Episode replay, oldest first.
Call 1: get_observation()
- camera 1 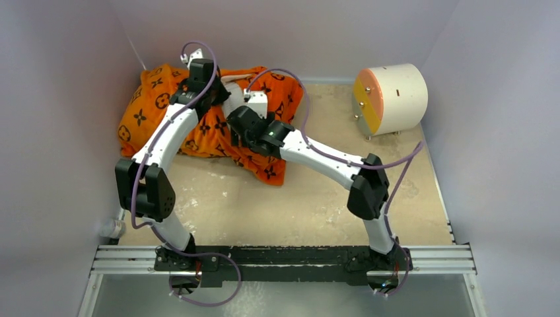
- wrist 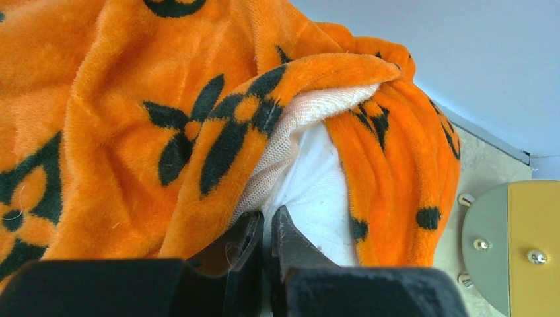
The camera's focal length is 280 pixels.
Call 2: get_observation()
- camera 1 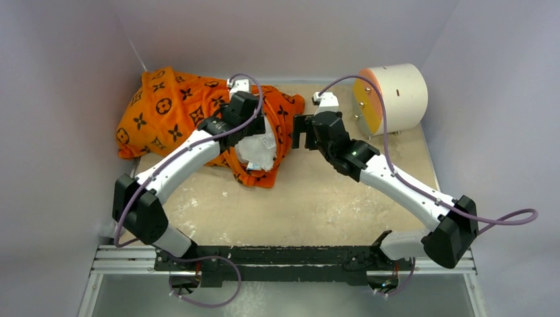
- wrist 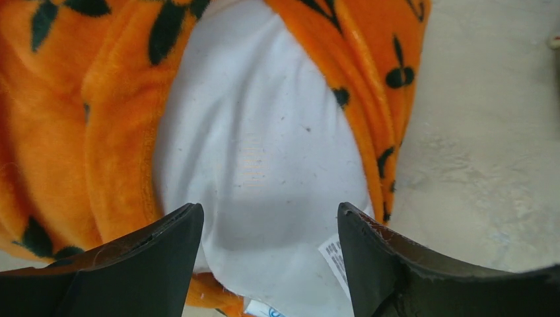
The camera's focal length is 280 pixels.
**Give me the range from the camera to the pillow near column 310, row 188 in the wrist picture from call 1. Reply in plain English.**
The camera is separated from the pillow near column 310, row 188 in the wrist picture from call 1 by 151 millimeters.

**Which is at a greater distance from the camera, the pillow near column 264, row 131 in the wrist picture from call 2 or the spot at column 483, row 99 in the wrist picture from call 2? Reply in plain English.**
Depth comparison of the pillow near column 264, row 131 in the wrist picture from call 2 and the spot at column 483, row 99 in the wrist picture from call 2: the farther is the spot at column 483, row 99 in the wrist picture from call 2.

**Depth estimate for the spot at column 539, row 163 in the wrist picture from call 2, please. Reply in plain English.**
The distance from the camera to the spot at column 539, row 163 in the wrist picture from call 2 is 386 millimeters.

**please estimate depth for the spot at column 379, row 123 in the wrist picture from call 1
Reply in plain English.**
From where the picture was taken, the spot at column 379, row 123 in the wrist picture from call 1 is about 174 millimeters away.

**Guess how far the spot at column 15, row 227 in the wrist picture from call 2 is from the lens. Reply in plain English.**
The distance from the camera to the spot at column 15, row 227 in the wrist picture from call 2 is 158 millimeters.

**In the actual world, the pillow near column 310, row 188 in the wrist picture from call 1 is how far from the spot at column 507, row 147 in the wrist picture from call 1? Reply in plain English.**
The 3D distance between the pillow near column 310, row 188 in the wrist picture from call 1 and the spot at column 507, row 147 in the wrist picture from call 1 comes to 713 millimeters.

